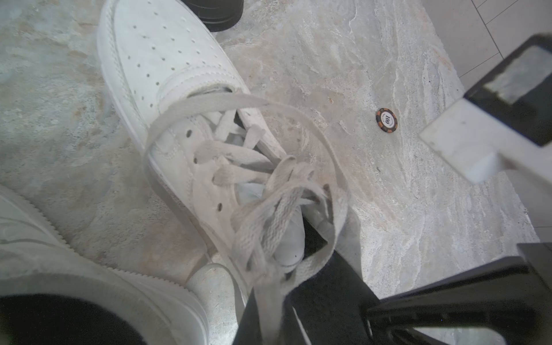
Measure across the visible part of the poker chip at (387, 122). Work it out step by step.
True span ≈ 4.1 cm
Opposite edges: (378, 109), (394, 131)
Apparent span = sqrt((394 - 378)^2 + (131 - 109)^2) = 27 px
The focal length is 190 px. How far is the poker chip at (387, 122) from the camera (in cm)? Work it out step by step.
Depth = focal length * true span / apparent span = 190 * 4.1 / 27 = 28.9 cm
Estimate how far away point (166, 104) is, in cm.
11.5
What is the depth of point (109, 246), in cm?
16.8
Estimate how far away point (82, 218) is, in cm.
16.7
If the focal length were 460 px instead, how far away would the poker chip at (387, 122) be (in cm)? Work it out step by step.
Depth = focal length * true span / apparent span = 460 * 4.1 / 27 = 69.9 cm
